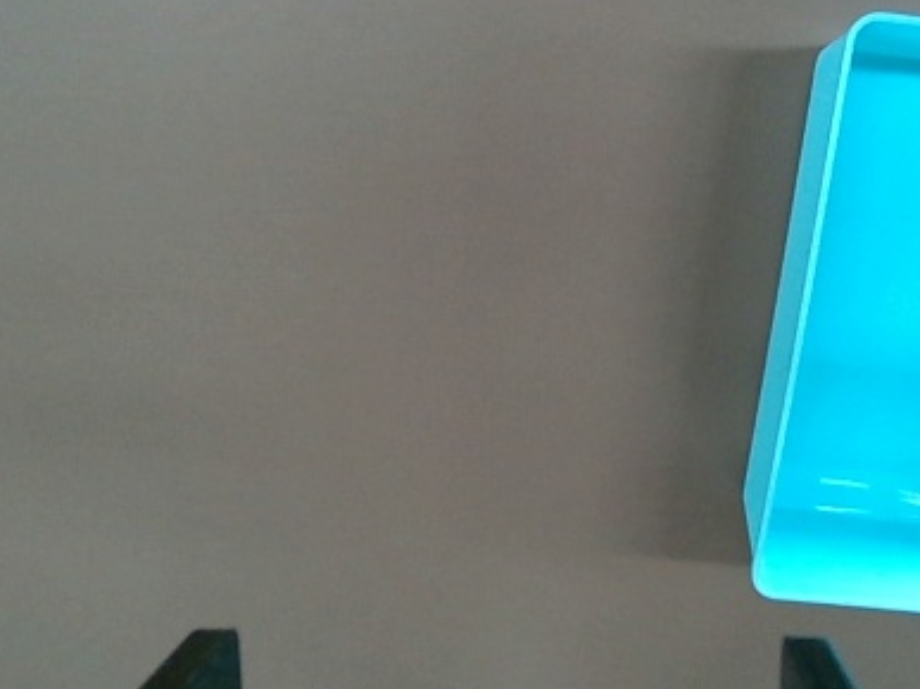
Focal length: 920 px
Q: Is the turquoise bin at (795,319) leftwards compared to the claw? True or false?
A: false
Q: From the wrist camera's point of view, how high or low is the turquoise bin at (795,319) relative to the gripper's aim? No need to be exact.
A: 20 mm up
Q: Along the gripper's pointing direction, would the turquoise bin at (795,319) lie beyond a 500 mm advance? True or false?
A: false
